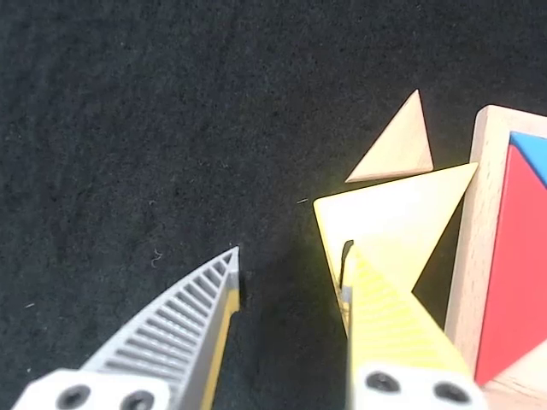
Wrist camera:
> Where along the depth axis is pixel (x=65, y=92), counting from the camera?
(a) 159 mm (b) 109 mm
(a)
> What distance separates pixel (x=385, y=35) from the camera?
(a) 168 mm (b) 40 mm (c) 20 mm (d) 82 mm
(a)
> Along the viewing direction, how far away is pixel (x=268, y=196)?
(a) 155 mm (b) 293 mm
(a)
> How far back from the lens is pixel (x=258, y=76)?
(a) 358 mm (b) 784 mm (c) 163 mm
(c)
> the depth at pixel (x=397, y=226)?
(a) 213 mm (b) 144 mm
(b)
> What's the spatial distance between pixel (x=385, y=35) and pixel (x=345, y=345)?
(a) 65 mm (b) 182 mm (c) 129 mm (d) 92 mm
(c)
